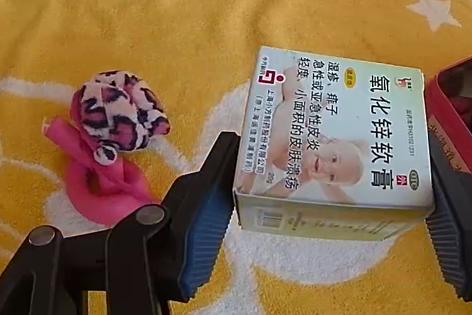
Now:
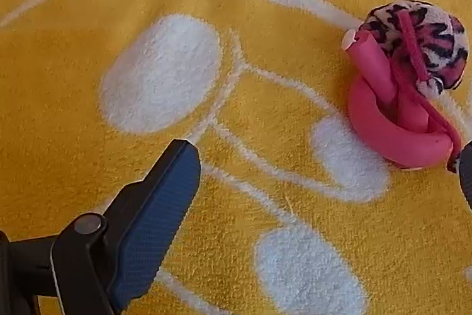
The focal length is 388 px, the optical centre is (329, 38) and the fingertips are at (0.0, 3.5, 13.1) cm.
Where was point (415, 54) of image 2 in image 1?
[81, 130]
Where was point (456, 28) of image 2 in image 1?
[108, 98]
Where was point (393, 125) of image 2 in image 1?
[88, 192]
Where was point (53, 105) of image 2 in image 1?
out of view
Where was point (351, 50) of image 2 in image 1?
[50, 135]
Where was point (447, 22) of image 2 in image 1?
[98, 95]
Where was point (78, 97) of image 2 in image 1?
out of view
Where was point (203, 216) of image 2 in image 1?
out of view
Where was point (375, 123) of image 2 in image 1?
[78, 193]
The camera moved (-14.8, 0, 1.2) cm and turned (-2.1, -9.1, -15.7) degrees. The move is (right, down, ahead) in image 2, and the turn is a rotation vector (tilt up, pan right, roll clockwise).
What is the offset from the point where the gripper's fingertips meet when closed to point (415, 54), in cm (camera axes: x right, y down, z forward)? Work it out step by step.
Match in image 1: (81, 130)
Lens distortion: too large to triangulate
Depth ≈ 17.7 cm
Right of the camera = (x − centre x) × depth / focal length = (415 − 329) × 17.7 / 388 = 3.9 cm
Down from the camera = (y − centre y) × depth / focal length = (54 − 38) × 17.7 / 388 = 0.7 cm
Offset = (right, down, depth) − fingertips = (3.9, 0.7, 17.7) − (0.0, 3.5, 13.1) = (3.9, -2.8, 4.6) cm
Is that point where the fingertips would close? no
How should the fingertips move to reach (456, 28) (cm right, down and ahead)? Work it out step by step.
Match in image 1: (108, 98)
Lens distortion: too large to triangulate
Depth ≈ 17.8 cm
Right of the camera ≈ 6.1 cm
Down from the camera ≈ -0.5 cm
Offset = (right, down, depth) − fingertips = (6.1, -0.5, 17.8) − (0.0, 3.5, 13.1) = (6.1, -4.0, 4.7) cm
Is that point where the fingertips would close? no
